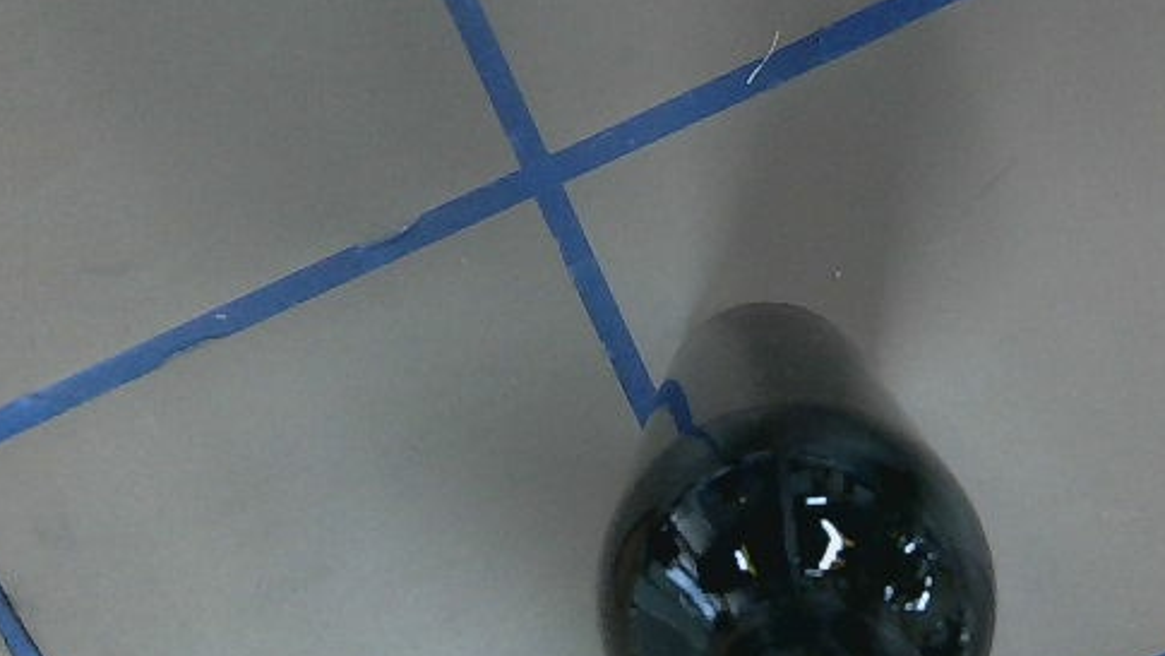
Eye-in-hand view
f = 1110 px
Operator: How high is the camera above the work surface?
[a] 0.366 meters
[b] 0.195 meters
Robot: [a] 0.366 meters
